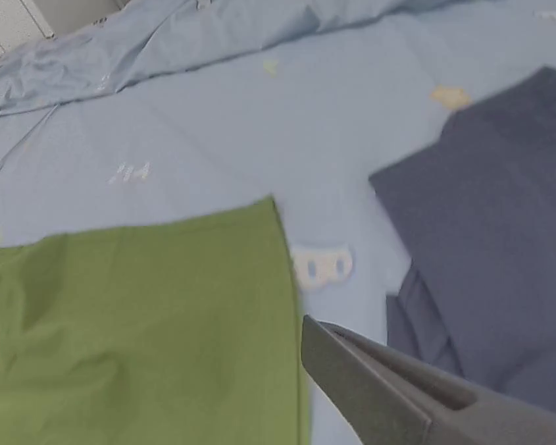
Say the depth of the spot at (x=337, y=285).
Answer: 23.2 cm
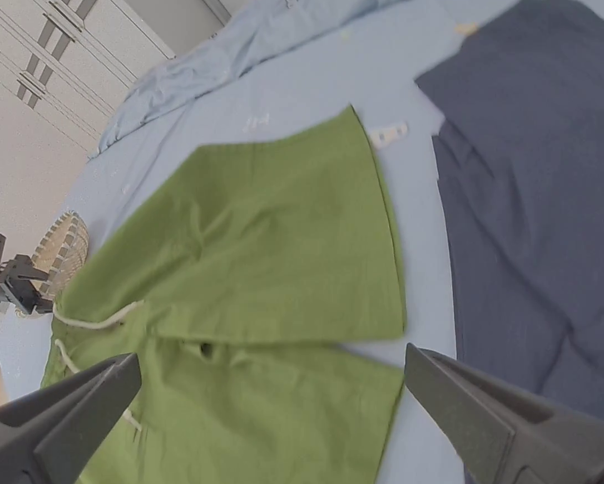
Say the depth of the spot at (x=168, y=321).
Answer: 27.4 cm
